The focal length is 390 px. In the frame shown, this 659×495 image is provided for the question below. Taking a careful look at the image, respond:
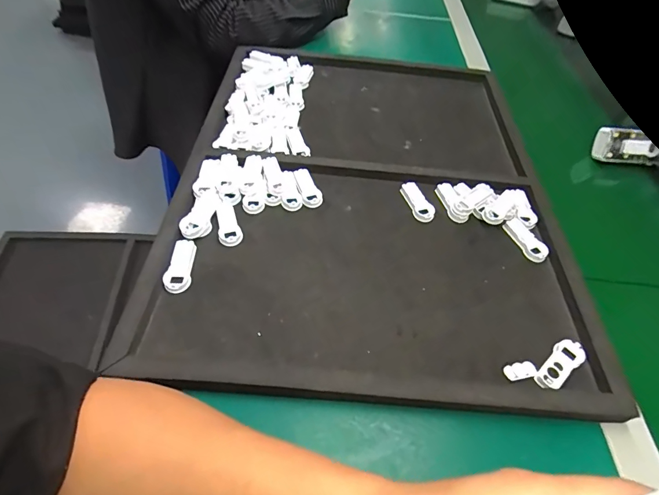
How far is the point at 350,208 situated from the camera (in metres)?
0.447

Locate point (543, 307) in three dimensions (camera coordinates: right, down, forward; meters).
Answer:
(0.208, 0.058, 0.381)

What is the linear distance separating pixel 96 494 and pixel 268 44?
1.996ft

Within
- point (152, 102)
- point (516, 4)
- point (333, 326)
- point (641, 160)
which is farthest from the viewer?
point (516, 4)

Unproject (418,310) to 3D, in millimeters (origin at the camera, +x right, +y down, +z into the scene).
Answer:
(85, 60, 373)

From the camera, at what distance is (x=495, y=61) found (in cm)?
99.2

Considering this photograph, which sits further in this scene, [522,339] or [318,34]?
[318,34]

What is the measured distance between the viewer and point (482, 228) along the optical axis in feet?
1.456

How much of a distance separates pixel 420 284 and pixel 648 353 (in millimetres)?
290

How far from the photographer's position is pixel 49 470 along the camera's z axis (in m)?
0.224

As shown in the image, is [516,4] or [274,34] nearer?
[274,34]

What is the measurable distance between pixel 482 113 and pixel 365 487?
531 mm

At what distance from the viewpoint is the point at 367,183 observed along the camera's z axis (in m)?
0.472

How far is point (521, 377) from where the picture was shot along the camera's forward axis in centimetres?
33.5

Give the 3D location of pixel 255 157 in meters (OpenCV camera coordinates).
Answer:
(-0.086, -0.105, 0.458)

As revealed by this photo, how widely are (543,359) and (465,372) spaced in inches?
3.05

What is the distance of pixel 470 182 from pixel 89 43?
1.994 meters

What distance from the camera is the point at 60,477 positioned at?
23.0cm

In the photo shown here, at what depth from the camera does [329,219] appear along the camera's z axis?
0.435 m

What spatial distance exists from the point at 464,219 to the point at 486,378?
18.3cm

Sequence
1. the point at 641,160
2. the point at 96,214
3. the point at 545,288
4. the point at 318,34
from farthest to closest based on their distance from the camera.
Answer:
the point at 96,214
the point at 318,34
the point at 641,160
the point at 545,288

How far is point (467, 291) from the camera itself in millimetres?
390
